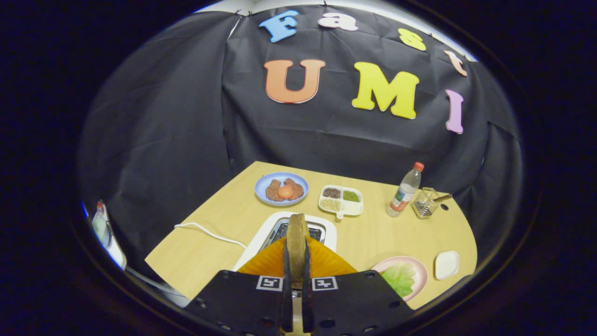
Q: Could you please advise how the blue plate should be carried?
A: Keep it level and hold it firmly by the rim so the food on it doesn't slide off.
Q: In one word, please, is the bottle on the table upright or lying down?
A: Upright
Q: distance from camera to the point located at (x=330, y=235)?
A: 0.212 m.
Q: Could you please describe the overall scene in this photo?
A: A light wooden table holds several dishes of food, a bottle and a white appliance, with a gripper reaching in from the bottom of the view. Behind the table hangs a dark cloth decorated with large colourful letters.
